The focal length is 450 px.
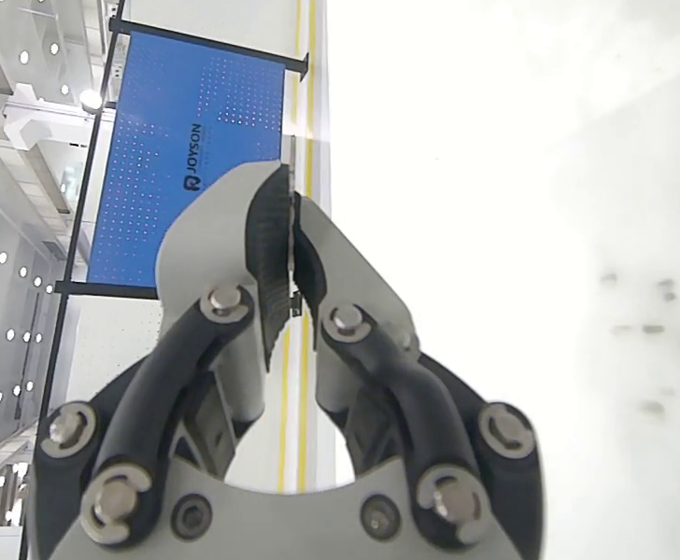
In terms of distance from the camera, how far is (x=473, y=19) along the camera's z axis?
0.309 meters

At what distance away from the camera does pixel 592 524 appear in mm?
218

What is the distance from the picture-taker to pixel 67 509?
0.214 feet

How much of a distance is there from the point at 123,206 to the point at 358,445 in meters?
2.245

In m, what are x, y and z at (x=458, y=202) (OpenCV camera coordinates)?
(0.083, -0.055, 0.319)

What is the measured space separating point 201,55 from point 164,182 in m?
0.792

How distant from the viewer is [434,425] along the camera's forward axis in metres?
0.075

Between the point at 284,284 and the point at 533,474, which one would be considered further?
the point at 284,284

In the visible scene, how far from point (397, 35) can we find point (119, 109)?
2142mm

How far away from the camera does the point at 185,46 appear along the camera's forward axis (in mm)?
2259

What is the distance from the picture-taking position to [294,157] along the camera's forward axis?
8.202 feet

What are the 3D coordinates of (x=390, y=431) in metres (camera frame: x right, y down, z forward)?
(0.008, 0.025, 0.080)

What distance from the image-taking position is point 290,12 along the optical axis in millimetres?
2589

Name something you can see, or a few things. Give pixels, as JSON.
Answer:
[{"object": "key", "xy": [290, 171]}]

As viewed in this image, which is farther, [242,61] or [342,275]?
[242,61]

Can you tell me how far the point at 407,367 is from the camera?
85 mm

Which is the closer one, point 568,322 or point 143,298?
point 568,322

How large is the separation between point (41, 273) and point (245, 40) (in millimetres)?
5366
